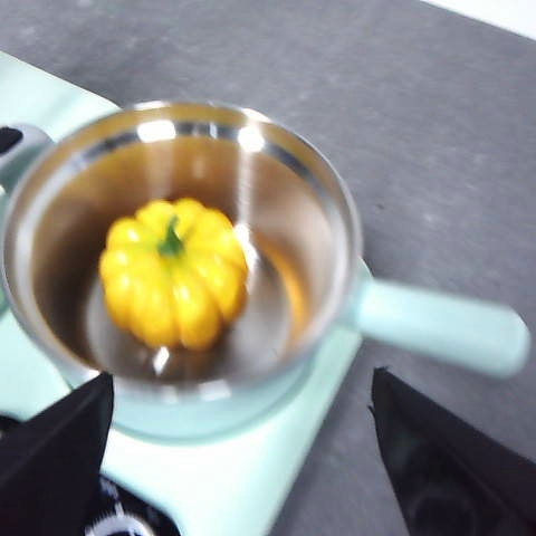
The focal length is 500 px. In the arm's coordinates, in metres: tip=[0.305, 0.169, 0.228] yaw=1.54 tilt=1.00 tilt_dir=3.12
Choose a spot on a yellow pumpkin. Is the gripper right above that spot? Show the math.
Yellow pumpkin: pixel (173, 270)
Spot straight below the gripper: (242, 507)
Error right in the image ~ -0.035 m
Error up in the image ~ 0.096 m
Image right, in the arm's axes = (cos(yaw), sin(yaw)) = (cos(1.54), sin(1.54)) = (0.031, 1.000)
Image up, in the arm's axes = (-sin(yaw), cos(yaw)) = (-1.000, 0.031)
Move = error right * image right + error up * image up = -0.035 * (0.031, 1.000) + 0.096 * (-1.000, 0.031) = (-0.097, -0.032) m
New position = tip + move = (0.305, 0.169) + (-0.097, -0.032) = (0.208, 0.137) m
Length of the move = sqrt((-0.097)**2 + (-0.032)**2) = 0.102 m
Lined up (within 0.02 m)? 0.102 >= 0.02, so no
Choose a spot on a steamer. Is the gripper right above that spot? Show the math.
Steamer: pixel (199, 407)
Spot straight below the gripper: (242, 507)
Error right in the image ~ -0.017 m
Error up in the image ~ 0.019 m
Image right, in the arm's axes = (cos(yaw), sin(yaw)) = (cos(1.54), sin(1.54)) = (0.031, 1.000)
Image up, in the arm's axes = (-sin(yaw), cos(yaw)) = (-1.000, 0.031)
Move = error right * image right + error up * image up = -0.017 * (0.031, 1.000) + 0.019 * (-1.000, 0.031) = (-0.020, -0.016) m
New position = tip + move = (0.305, 0.169) + (-0.020, -0.016) = (0.285, 0.153) m
Length of the move = sqrt((-0.020)**2 + (-0.016)**2) = 0.026 m
Lined up (within 0.02 m)? 0.026 >= 0.02, so no
